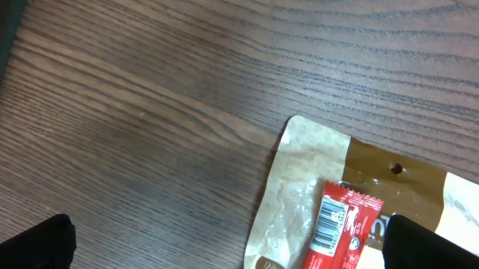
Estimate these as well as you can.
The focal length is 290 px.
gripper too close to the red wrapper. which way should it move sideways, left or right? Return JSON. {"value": "left"}
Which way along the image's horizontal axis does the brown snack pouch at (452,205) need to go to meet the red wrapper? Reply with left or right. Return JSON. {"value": "left"}
